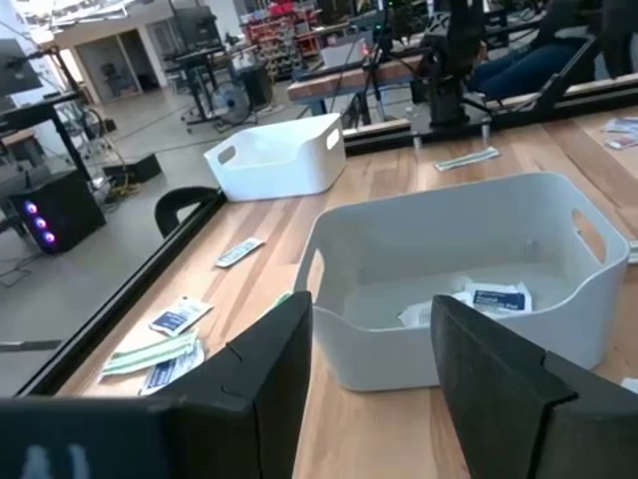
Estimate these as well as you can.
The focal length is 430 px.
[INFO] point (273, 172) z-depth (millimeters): 640
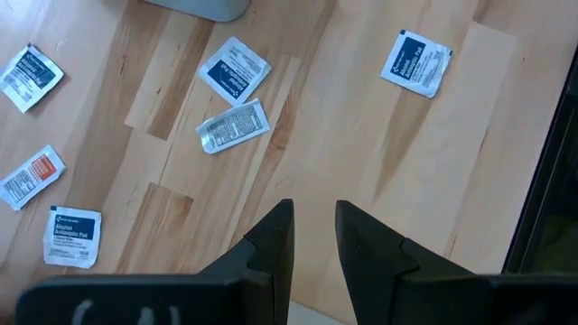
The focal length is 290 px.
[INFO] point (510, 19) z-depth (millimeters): 264
